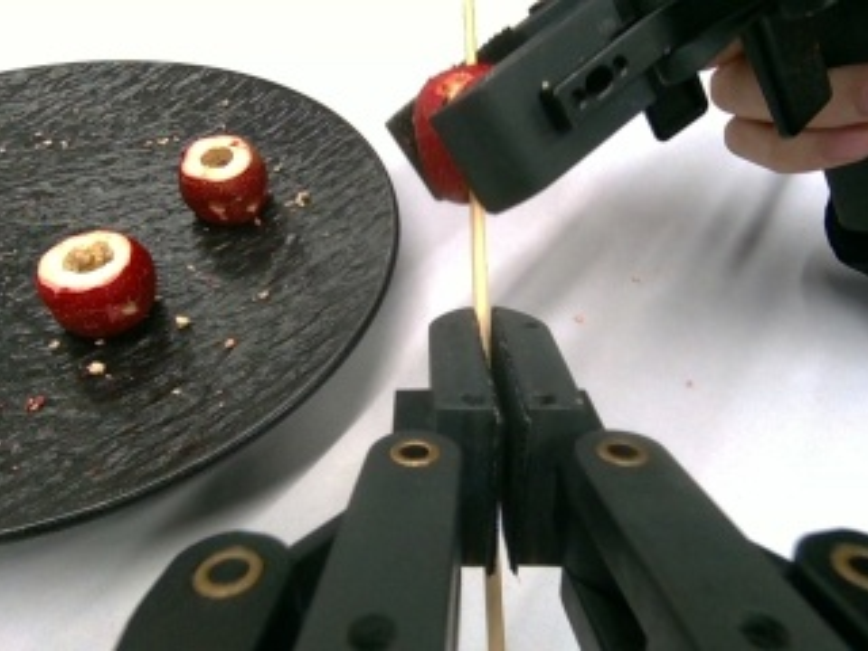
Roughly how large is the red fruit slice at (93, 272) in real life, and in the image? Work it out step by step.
Actual size ≈ 3.2 cm
Edge pixels: (80, 233), (115, 336)
Size in pixels = √((115 − 80)² + (336 − 233)²) = 109 px
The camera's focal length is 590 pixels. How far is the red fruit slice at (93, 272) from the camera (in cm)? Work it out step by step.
Depth = focal length × actual size / size in pixels = 590 × 3.2 / 109 = 17.3 cm
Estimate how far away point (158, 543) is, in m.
0.143
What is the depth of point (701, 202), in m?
0.251
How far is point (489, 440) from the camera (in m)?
0.079
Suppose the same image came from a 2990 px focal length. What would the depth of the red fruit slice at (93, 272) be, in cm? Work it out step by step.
Depth = focal length × actual size / size in pixels = 2990 × 3.2 / 109 = 87.8 cm
